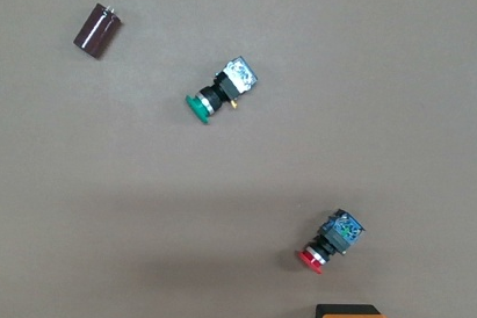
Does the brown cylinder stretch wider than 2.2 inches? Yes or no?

No

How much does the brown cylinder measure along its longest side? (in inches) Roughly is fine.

2 inches

